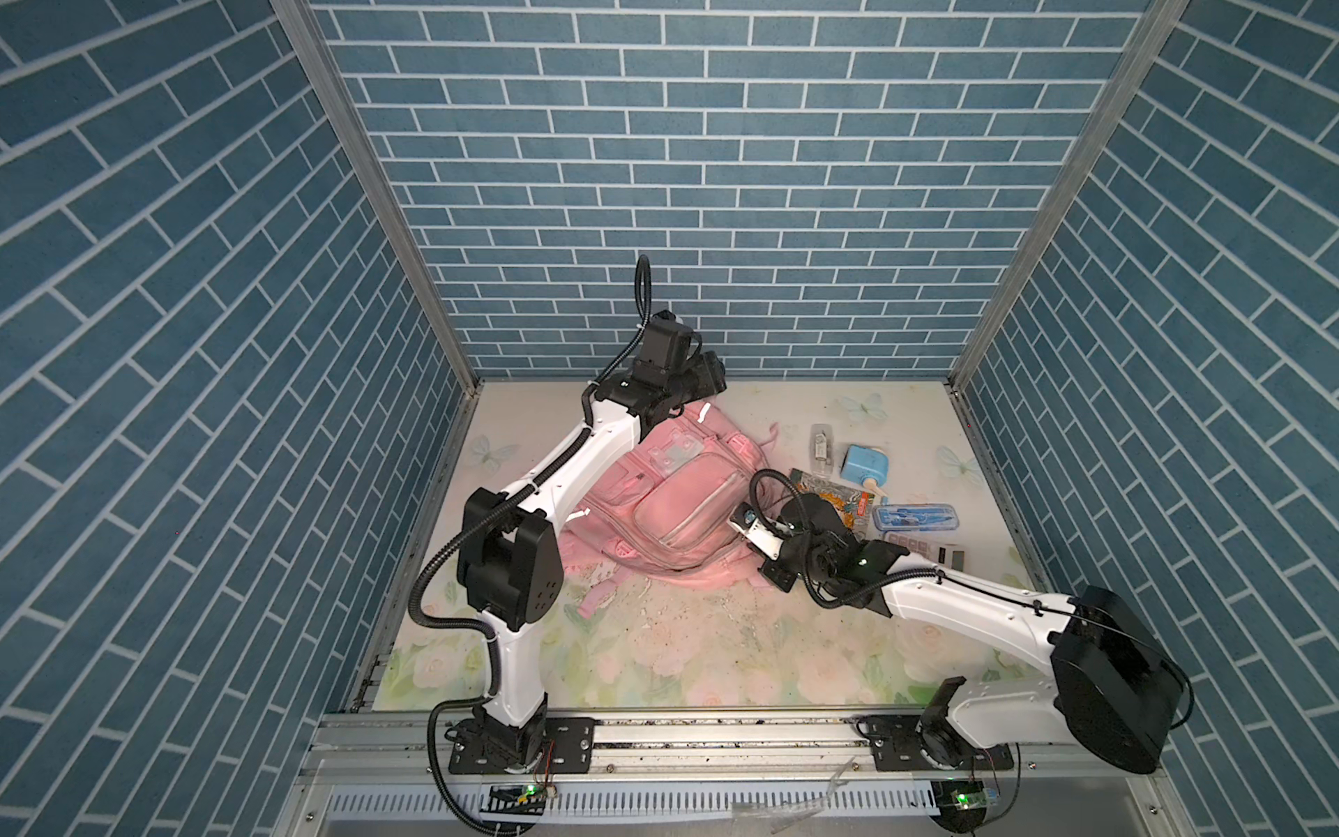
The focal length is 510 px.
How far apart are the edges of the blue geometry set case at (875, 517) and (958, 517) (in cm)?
16.1
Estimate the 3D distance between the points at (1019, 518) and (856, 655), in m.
0.50
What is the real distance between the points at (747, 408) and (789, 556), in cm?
50.0
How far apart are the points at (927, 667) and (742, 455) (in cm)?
48.7
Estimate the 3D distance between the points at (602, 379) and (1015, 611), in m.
0.53
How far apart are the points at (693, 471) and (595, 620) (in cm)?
32.5
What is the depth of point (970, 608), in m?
0.52
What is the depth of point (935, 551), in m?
0.93
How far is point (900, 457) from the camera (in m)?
1.09
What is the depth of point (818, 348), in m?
1.20
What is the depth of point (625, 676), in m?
0.82
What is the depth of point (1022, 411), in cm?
105.1
